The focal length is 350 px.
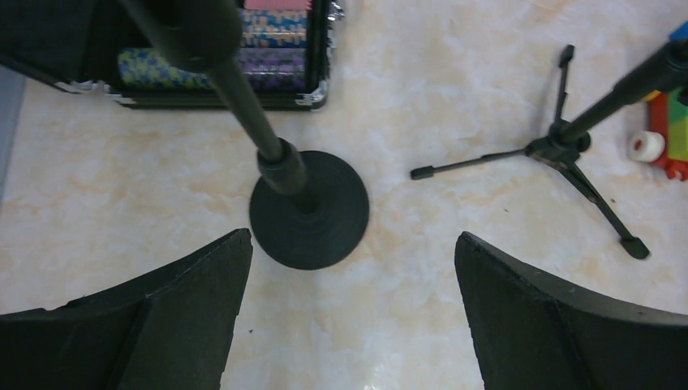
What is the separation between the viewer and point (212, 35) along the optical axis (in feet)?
0.272

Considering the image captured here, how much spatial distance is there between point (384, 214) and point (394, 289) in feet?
0.223

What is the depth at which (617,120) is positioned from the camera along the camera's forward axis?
34.3 centimetres

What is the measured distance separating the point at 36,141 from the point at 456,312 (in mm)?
440

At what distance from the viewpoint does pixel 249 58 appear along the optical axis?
0.314 m

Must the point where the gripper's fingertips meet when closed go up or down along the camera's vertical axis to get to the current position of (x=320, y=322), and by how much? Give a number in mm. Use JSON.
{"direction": "down", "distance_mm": 90}

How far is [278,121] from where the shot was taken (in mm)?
350

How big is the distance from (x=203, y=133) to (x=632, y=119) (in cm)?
42.6

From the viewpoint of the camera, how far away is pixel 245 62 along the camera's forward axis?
31.4 centimetres

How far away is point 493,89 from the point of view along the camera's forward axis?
0.354 meters

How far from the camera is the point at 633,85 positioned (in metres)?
0.207

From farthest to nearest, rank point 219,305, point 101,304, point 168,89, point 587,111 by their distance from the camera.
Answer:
point 168,89, point 587,111, point 219,305, point 101,304

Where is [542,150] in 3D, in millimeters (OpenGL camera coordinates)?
(167, 38, -301)

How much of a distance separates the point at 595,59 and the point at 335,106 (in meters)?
0.274

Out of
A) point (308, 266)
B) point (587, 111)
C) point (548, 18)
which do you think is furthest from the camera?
point (548, 18)

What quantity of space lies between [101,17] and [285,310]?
332 millimetres

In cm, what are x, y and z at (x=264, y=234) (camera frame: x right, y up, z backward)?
(-7.5, -3.4, -30.6)

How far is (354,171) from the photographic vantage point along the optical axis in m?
0.324

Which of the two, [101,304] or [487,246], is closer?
[101,304]

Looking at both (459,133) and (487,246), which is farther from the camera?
(459,133)

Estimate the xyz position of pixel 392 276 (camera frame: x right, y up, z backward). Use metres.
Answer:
(0.038, -0.072, -0.311)

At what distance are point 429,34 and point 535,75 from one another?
0.117m

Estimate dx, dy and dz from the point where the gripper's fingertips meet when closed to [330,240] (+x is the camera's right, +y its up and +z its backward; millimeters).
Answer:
(-17, -20, -156)

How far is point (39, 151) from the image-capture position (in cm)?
34.7

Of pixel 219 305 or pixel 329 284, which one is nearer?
pixel 219 305

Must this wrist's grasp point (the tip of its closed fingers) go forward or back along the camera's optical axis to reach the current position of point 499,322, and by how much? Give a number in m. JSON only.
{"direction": "back", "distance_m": 0.046}

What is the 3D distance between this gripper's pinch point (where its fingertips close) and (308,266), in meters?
0.165
